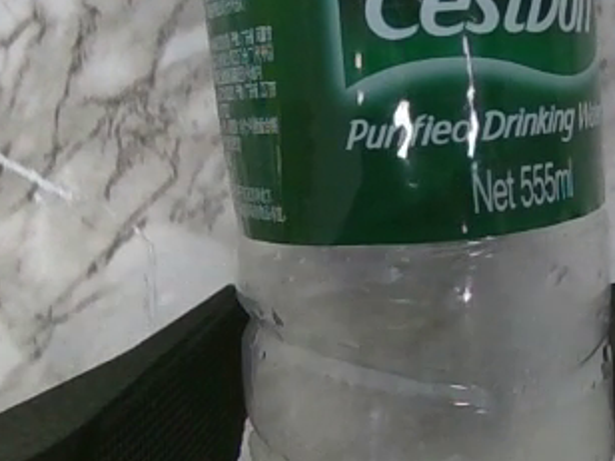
Q: Is the spot at pixel x=302, y=398 more in the foreground than the spot at pixel x=128, y=276? (yes/no)
A: yes
Q: Depth to the spot at pixel x=354, y=256, please. Give it in mm.
A: 115mm
Q: Say whether the spot at pixel x=84, y=32 is located less than 80mm from the camera that shot this. (yes/no)
A: no
Q: Say the depth of the spot at pixel x=548, y=28. Give it in mm.
A: 110mm
Q: How far does the spot at pixel x=442, y=214 lie from the point of view of this shot? Give it in mm.
A: 111mm
